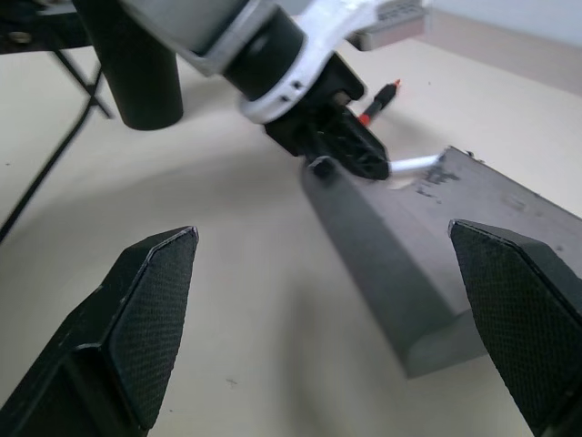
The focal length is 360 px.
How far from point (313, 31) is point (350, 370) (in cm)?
17.1

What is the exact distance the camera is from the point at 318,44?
0.186 meters

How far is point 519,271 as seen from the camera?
71mm

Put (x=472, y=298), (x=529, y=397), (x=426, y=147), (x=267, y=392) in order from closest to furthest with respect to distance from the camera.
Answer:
(x=529, y=397) → (x=472, y=298) → (x=267, y=392) → (x=426, y=147)

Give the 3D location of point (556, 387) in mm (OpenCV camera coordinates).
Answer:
(47, 29, 62)

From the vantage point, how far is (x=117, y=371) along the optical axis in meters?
0.058

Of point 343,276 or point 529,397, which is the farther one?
point 343,276

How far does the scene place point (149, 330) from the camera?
69 millimetres

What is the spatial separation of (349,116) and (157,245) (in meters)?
0.175

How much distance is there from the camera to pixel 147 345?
0.068m

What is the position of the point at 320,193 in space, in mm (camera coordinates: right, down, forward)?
(22, -16, 234)

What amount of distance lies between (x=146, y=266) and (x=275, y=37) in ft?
0.489

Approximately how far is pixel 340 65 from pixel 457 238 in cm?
14.6

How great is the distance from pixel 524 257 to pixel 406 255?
9.7 centimetres

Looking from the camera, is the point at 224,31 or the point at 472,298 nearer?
the point at 472,298

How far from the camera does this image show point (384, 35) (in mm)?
203

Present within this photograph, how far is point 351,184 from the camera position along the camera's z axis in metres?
0.212

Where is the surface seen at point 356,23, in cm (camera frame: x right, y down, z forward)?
(3.7, -10.4, 18.9)

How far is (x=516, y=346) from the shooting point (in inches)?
2.85

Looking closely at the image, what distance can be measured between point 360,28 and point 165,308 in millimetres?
182

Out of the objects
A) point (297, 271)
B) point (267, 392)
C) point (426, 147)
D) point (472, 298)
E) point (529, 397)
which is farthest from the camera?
point (426, 147)

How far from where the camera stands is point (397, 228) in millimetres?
184

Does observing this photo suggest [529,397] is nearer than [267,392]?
Yes
